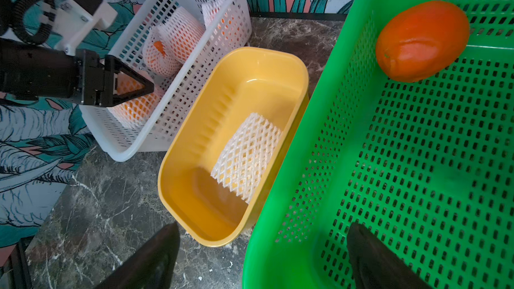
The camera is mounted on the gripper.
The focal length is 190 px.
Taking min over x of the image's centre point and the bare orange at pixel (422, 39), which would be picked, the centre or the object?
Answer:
the centre
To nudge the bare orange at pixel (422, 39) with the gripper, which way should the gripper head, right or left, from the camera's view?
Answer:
right
